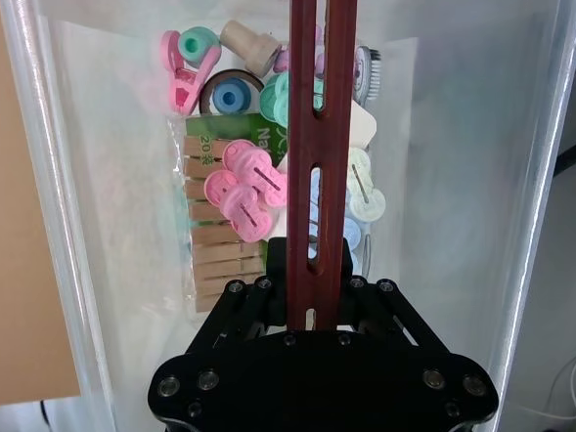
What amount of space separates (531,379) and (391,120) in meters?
1.305

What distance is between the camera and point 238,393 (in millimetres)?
106

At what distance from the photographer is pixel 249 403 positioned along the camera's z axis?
0.103 meters

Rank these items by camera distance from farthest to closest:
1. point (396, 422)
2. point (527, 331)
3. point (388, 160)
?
point (527, 331)
point (388, 160)
point (396, 422)

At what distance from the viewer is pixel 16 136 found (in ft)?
1.128

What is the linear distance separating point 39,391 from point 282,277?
42.7 cm

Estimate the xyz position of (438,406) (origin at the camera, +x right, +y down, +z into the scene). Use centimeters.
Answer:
(4.0, 5.1, 10.3)

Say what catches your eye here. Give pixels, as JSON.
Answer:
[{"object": "slotted handle", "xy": [319, 92]}]

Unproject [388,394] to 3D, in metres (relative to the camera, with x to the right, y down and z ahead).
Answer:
(0.028, 0.049, 0.106)

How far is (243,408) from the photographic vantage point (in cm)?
10.2

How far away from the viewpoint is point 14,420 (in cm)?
56.6

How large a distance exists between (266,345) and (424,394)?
0.047m

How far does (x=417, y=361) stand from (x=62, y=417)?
0.674 meters

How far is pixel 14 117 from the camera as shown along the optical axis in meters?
0.339

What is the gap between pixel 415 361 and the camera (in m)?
0.116

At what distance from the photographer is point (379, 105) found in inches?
13.30

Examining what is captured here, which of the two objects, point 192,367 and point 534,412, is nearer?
point 192,367

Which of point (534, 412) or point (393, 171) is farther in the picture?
point (534, 412)
